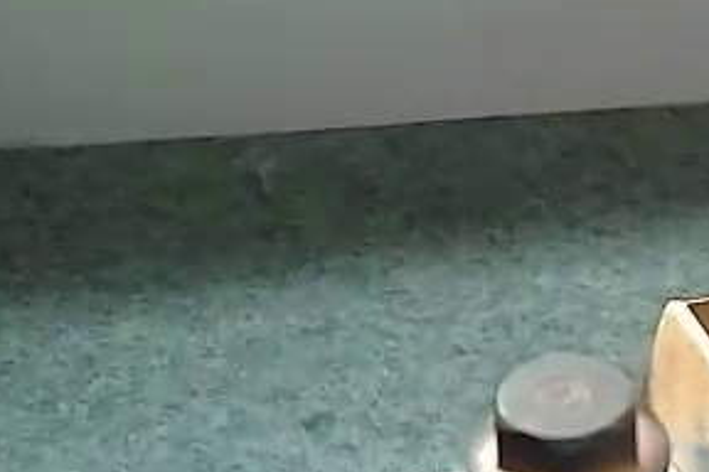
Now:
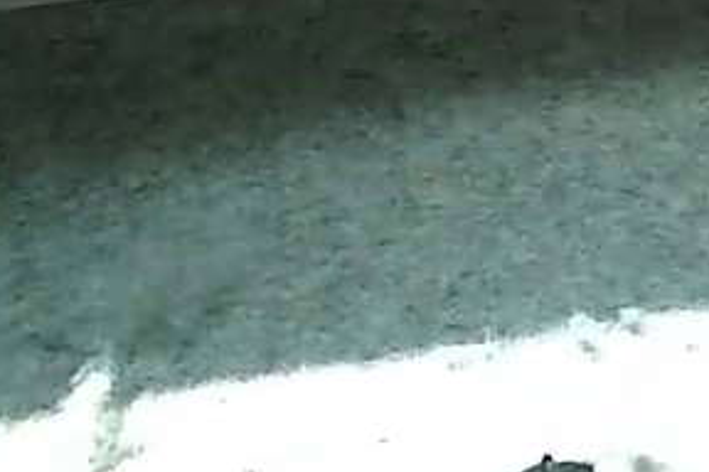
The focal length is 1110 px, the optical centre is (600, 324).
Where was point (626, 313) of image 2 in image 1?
out of view
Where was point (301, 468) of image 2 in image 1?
out of view
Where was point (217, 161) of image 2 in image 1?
out of view
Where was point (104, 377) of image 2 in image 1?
out of view
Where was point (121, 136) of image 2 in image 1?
out of view
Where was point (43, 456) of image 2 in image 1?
out of view
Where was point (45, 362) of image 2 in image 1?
out of view
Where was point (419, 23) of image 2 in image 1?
out of view
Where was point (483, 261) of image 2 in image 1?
out of view
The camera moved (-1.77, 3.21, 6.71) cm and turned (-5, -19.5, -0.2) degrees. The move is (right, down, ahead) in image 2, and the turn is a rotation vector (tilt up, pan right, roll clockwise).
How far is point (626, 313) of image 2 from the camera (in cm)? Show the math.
In image 1: out of view, so can't triangulate
Estimated depth ~ 28.7 cm
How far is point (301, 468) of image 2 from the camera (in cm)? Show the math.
In image 1: out of view, so can't triangulate
Estimated depth ~ 25.9 cm
